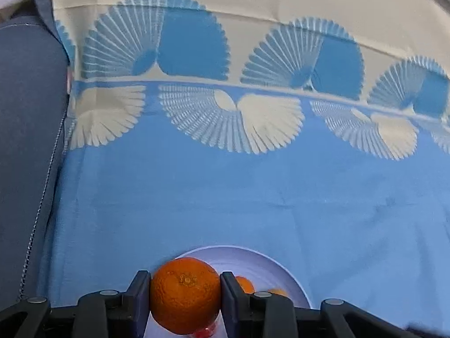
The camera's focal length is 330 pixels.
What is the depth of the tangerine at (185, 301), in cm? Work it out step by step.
Physical size ~ 3.3 cm
Edges: (185, 257), (185, 334)
Apparent size = 334 - 257 = 77 px
Depth = focal length * physical size / apparent size = 330 * 3.3 / 77 = 14.1 cm
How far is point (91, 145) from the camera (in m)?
0.520
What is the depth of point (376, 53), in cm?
56.7
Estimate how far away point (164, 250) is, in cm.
41.9
